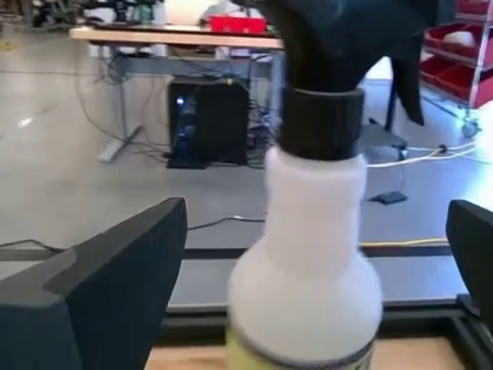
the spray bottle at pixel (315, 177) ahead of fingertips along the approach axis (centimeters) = 5
